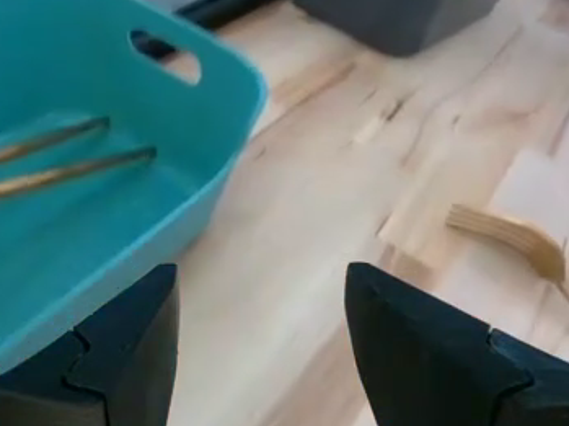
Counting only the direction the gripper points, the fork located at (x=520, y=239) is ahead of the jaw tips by 146 mm.
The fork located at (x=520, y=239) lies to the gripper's right.
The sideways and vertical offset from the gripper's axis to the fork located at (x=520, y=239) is 143 mm to the right and 56 mm down.
